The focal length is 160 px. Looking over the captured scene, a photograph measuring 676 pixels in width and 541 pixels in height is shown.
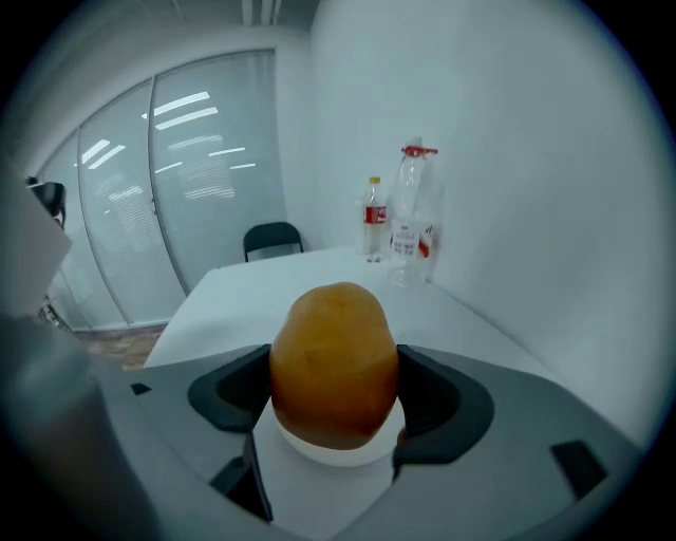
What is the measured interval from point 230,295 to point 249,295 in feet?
0.189

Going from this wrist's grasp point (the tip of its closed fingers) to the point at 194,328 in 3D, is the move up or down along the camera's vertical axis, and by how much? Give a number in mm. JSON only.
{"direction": "down", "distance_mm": 72}

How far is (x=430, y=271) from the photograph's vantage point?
345 mm

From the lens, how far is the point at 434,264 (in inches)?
12.84

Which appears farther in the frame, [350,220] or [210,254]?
[210,254]

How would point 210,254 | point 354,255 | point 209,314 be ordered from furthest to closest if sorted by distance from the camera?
point 210,254 > point 354,255 > point 209,314

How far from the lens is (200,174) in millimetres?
939

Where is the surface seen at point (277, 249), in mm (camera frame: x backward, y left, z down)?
(-1349, 532, -161)

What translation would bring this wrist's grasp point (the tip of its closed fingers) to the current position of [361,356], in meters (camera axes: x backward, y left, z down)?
(0.050, -0.016, -0.019)

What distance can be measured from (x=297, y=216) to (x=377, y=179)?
0.999 m

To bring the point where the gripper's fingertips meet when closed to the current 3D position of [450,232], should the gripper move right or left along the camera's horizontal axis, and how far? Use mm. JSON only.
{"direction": "right", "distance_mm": 226}

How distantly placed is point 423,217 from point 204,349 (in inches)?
19.72

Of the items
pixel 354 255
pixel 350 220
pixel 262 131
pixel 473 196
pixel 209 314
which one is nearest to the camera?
pixel 473 196

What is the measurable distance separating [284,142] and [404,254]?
1318mm

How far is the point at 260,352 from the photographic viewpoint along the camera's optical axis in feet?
0.212

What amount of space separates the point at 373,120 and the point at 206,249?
1.513m

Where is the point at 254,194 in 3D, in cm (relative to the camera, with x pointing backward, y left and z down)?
(-114.9, 68.2, -59.7)

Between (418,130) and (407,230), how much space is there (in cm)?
22.8

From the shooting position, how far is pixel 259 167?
1081 mm

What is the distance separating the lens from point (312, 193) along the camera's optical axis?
1.232 metres

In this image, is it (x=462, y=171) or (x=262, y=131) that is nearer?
(x=462, y=171)

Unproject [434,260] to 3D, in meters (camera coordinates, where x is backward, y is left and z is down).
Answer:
(-0.324, -0.215, -0.017)

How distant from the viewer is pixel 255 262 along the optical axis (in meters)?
0.551

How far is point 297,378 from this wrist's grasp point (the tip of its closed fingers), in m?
0.055

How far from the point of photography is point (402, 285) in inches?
14.38

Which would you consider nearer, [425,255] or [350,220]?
[425,255]

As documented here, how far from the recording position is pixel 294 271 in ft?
1.552
